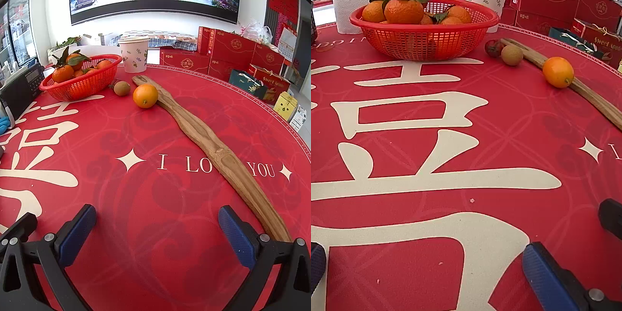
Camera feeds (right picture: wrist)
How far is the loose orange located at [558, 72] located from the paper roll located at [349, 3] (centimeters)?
Close to 29.5 centimeters.
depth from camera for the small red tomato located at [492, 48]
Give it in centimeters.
That's 25.3 centimeters.
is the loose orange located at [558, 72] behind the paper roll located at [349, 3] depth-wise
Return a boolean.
False
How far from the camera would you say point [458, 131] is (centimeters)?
Depth: 17.0 centimeters.
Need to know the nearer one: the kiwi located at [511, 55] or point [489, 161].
point [489, 161]
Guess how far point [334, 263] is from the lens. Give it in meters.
Maybe 0.095 meters.
